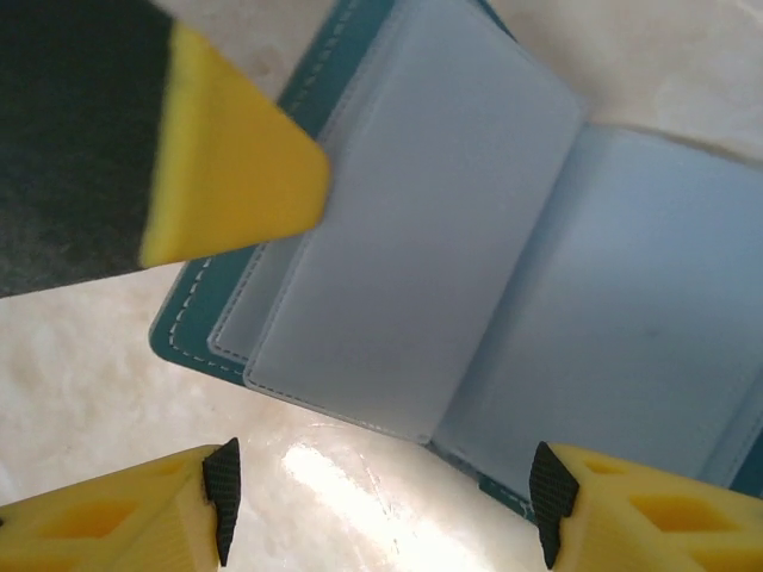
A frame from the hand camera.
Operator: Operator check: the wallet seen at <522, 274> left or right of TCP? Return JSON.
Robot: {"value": "right"}
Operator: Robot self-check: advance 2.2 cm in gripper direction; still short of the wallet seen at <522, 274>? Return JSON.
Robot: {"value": true}
